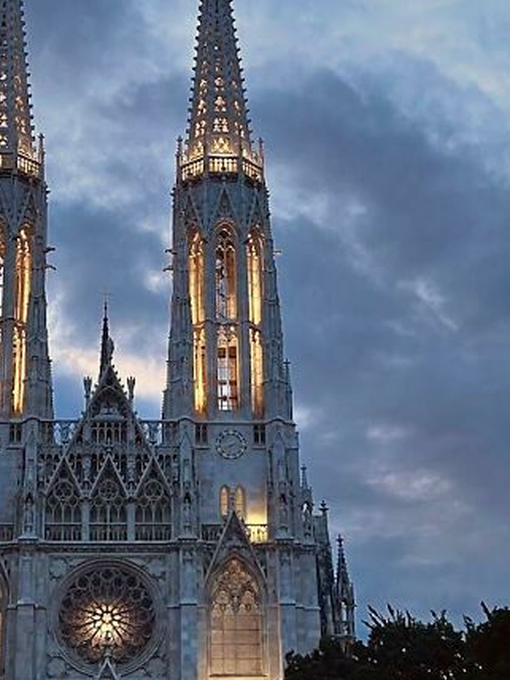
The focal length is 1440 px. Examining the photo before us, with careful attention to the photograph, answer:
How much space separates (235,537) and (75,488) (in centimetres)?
798

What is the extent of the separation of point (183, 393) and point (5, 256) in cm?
1183

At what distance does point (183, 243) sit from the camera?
7498 centimetres

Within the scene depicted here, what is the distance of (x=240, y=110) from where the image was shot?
258 feet

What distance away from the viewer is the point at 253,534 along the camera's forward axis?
68513 mm

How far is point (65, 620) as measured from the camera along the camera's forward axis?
6662 cm

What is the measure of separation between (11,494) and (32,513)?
196cm

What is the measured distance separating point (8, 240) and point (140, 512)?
15829 millimetres

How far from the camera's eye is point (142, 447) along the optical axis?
6962 centimetres

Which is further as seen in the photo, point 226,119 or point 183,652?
point 226,119

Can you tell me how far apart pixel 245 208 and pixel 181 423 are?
41.1ft

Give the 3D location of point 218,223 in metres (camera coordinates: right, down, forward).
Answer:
(-1.90, -6.05, 74.23)

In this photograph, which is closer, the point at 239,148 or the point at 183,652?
the point at 183,652

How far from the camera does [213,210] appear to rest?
7457 cm

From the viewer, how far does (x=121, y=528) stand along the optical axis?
6806 centimetres

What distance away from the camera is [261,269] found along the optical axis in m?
74.5

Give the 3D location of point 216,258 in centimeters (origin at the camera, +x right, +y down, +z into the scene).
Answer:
(-198, -423, 7415)

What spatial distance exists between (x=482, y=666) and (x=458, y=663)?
195 centimetres

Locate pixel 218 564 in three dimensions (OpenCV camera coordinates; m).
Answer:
(-1.73, 10.48, 67.40)

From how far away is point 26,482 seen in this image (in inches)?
2656
